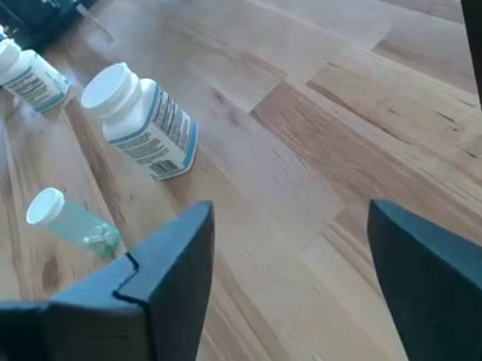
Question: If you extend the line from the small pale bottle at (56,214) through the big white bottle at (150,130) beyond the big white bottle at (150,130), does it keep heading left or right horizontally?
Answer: right

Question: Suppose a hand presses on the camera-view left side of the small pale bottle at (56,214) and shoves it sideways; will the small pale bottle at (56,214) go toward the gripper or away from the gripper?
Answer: toward the gripper

